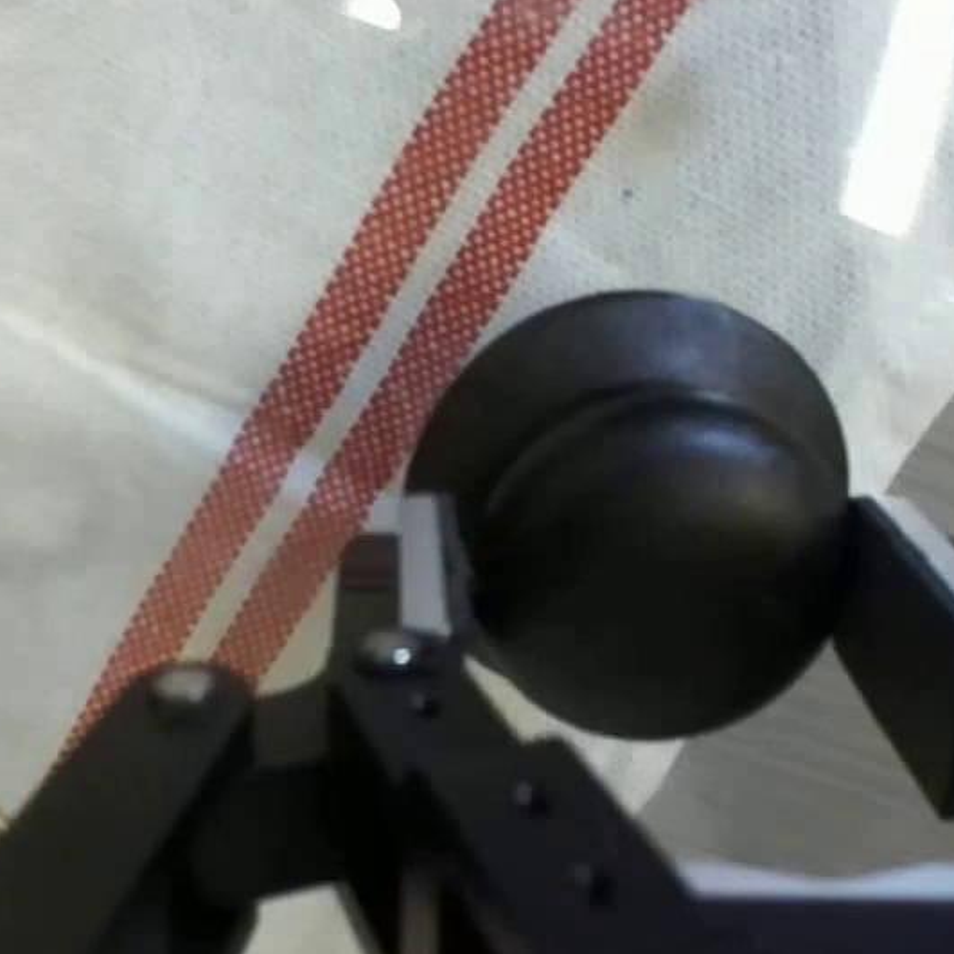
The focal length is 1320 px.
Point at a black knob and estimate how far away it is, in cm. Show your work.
Position in the image: (663, 557)
Opposite edges: (566, 303), (731, 722)
Apparent size = sqrt((731 - 566)**2 + (722 - 303)**2) = 450 px
Actual size ~ 5.6 cm
Depth = focal length * actual size / apparent size = 1320 * 5.6 / 450 = 16.4 cm
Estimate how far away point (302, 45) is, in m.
0.192
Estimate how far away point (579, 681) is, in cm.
16.0
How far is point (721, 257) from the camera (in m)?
0.206
